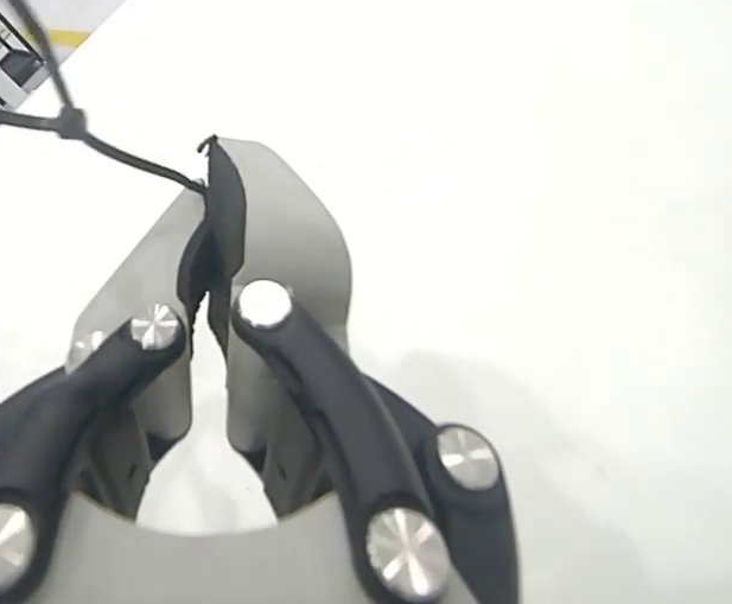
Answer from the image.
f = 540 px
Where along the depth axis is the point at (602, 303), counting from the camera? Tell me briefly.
Close to 208 mm.
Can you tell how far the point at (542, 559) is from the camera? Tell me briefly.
Its depth is about 186 mm.
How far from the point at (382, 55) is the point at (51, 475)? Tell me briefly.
Looks like 289 mm.
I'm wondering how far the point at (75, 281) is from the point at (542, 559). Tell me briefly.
My estimate is 264 mm.
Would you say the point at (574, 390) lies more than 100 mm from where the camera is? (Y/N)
Y
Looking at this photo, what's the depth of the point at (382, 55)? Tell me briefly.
296 mm, roughly.
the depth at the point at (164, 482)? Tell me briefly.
Its depth is about 230 mm.
